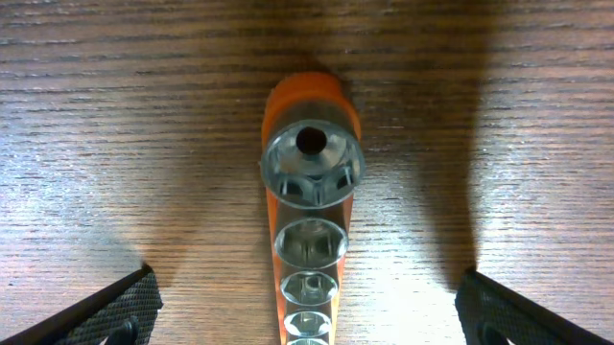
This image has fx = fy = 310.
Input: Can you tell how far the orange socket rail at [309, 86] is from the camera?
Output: 0.055 m.
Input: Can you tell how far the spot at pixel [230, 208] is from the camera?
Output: 0.081 m.
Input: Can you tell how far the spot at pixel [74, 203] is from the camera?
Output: 0.081 m.
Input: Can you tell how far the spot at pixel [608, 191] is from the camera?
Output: 0.076 m.
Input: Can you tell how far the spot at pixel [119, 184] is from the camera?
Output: 0.077 m.
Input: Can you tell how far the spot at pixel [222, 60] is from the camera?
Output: 0.060 m.
